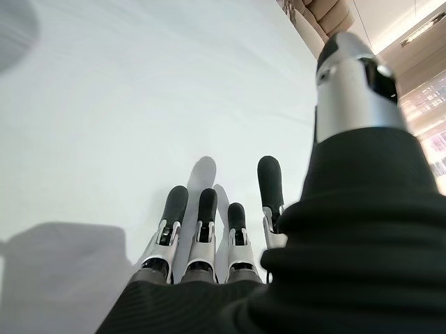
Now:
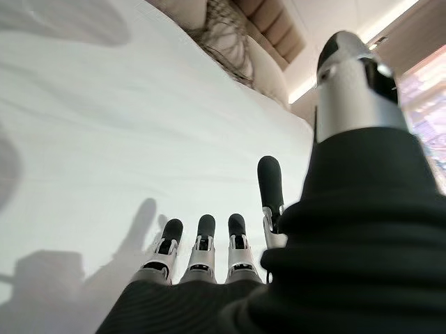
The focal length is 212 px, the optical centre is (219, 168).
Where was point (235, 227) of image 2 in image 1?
on the gripper
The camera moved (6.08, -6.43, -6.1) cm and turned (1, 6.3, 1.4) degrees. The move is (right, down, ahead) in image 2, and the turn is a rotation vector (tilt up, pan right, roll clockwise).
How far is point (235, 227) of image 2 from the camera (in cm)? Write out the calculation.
In image 1: it moves with the camera, so can't triangulate
Depth ≈ 12.7 cm
